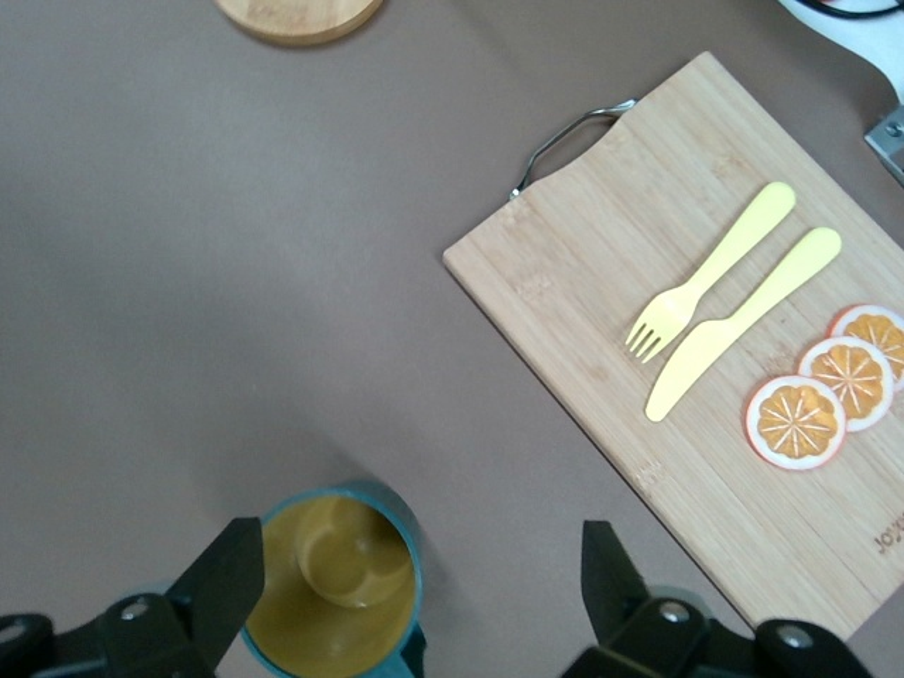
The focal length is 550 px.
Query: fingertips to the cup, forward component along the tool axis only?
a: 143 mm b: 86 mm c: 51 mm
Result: a
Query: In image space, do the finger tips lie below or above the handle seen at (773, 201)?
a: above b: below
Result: b
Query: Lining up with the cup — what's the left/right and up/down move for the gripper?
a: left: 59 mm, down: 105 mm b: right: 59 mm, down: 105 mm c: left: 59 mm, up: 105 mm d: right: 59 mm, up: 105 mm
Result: a
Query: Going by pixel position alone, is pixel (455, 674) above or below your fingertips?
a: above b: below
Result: b
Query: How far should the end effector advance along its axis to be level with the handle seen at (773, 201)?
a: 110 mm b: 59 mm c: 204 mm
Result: c
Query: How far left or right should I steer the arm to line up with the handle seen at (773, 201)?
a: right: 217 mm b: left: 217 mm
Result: a
